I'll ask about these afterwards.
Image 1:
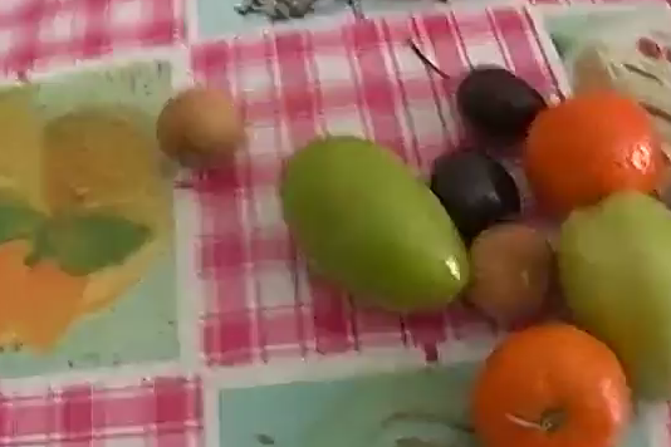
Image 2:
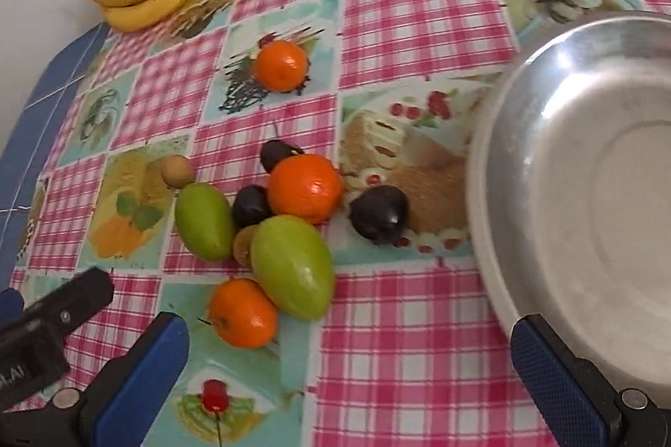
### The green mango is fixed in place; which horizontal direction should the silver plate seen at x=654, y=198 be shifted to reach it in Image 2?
Left

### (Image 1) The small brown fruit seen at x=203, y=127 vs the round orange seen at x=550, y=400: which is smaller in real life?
The small brown fruit

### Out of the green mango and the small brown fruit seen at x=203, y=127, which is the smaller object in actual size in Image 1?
The small brown fruit

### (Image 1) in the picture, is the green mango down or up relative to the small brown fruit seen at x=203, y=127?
Down

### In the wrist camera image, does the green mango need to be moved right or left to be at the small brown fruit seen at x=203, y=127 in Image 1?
Left

